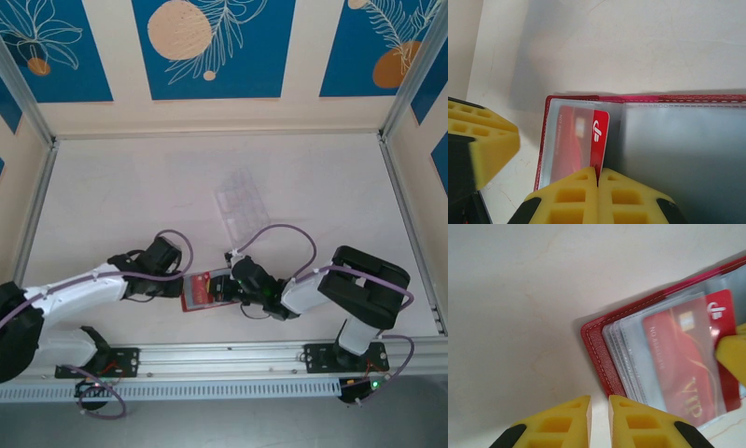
Question: How far is the red card seen at (600, 132) from where the picture was taken? Tell me briefly.
Answer: Close to 89 mm.

Question: How far is the spot at pixel (739, 125) from where the picture was taken? Tell me briefly.
Answer: Close to 65 mm.

Question: How far is the spot at pixel (625, 92) from where the picture was taken? Tell me briefly.
Answer: Close to 104 mm.

Question: How far is the spot at pixel (583, 117) from where the picture was taken? Tell me briefly.
Answer: Close to 108 mm.

Question: How far is the spot at pixel (569, 163) from where the picture was taken? Tell me briefly.
Answer: Close to 116 mm.

Question: How far is the spot at pixel (659, 212) from where the picture was taken? Tell me briefly.
Answer: Close to 56 mm.

Question: camera to the spot at pixel (677, 212) distance pls
Answer in a sentence.
Answer: The depth is 56 mm.

